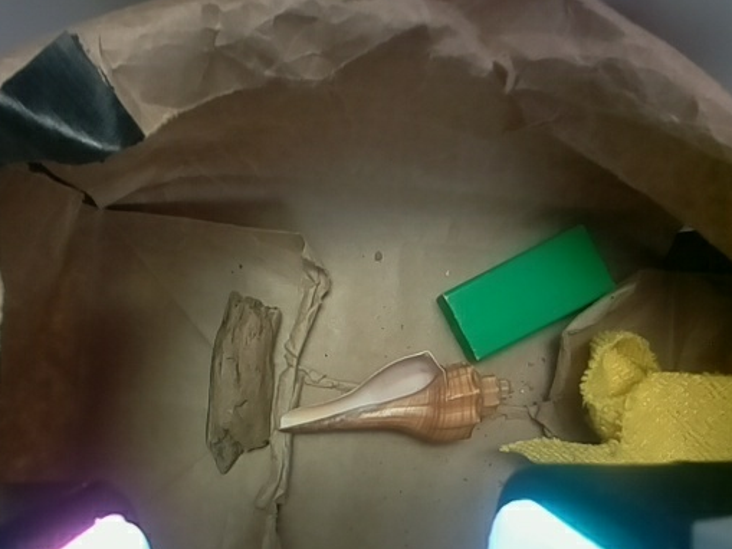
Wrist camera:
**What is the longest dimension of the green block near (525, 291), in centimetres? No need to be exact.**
About 6 centimetres.

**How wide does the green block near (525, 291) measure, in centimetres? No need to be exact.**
About 3 centimetres.

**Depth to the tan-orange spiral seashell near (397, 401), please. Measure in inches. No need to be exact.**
About 7 inches.

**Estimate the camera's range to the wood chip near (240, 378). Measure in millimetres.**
About 178 millimetres.

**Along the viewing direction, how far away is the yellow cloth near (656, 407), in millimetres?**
About 145 millimetres.

